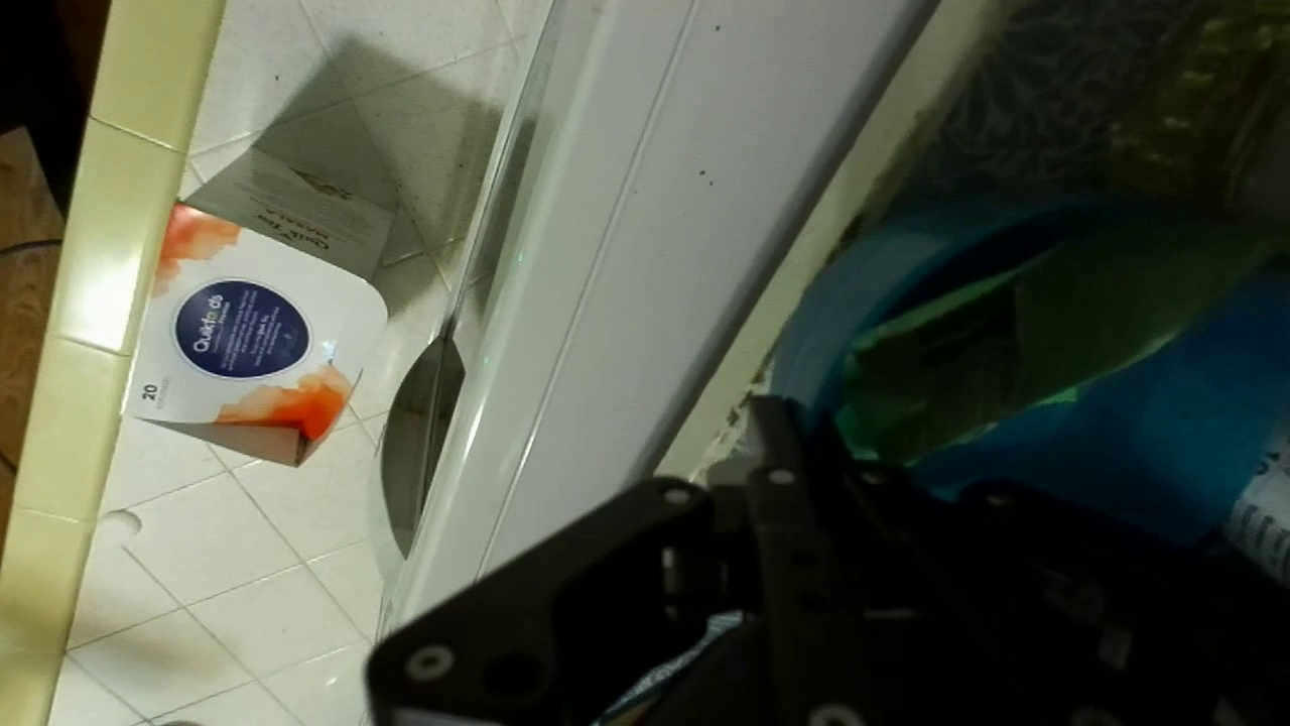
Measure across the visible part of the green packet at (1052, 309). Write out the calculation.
Actual span ≈ 2.7 cm
Endpoints: (1031, 260), (1083, 382)
Span in the image = sqrt((1083 - 1031)^2 + (382 - 260)^2) = 133 px
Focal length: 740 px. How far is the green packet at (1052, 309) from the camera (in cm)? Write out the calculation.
Distance = focal length * actual span / span in the image = 740 * 2.7 / 133 = 15.0 cm
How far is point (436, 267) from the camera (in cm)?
53.1
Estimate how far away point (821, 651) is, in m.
0.078
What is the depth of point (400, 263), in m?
0.523
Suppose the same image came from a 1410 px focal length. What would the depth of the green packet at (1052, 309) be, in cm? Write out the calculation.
Distance = focal length * actual span / span in the image = 1410 * 2.7 / 133 = 28.6 cm
